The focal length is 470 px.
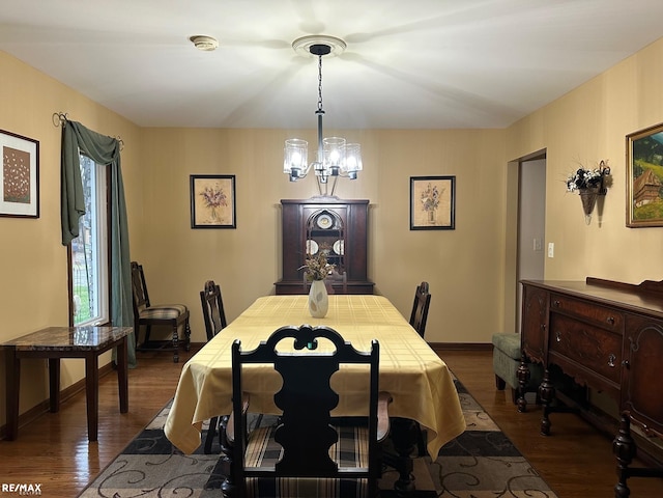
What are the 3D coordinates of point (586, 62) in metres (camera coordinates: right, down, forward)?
(1.66, -1.21, 3.08)

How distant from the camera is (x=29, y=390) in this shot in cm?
318

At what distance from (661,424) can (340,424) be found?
4.34 feet

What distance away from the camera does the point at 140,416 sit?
329 cm

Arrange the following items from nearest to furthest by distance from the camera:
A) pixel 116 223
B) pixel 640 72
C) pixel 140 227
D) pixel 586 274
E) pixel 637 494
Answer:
pixel 637 494 → pixel 640 72 → pixel 586 274 → pixel 116 223 → pixel 140 227

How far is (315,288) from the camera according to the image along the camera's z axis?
9.47 ft

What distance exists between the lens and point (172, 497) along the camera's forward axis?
2.29 metres

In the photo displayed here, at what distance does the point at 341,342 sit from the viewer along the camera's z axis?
1.50 meters

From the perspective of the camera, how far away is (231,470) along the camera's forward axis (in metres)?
1.81

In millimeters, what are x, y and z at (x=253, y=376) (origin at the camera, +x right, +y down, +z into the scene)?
(-312, 506, 1887)

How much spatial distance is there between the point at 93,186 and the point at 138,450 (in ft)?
8.10

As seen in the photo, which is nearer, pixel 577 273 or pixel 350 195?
pixel 577 273

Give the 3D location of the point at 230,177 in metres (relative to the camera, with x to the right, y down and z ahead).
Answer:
(-1.09, -0.76, 5.10)

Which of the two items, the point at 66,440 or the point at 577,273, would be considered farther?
the point at 577,273

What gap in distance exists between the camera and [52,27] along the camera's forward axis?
2561 mm

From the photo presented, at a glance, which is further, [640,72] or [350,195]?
[350,195]

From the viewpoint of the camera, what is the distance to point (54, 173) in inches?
137

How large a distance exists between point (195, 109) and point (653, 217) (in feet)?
12.0

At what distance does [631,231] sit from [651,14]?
122 cm

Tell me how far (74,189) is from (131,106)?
1050 millimetres

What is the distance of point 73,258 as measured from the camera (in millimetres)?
3809

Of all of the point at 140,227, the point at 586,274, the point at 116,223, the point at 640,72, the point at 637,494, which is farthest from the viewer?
the point at 140,227

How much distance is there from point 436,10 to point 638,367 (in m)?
1.93
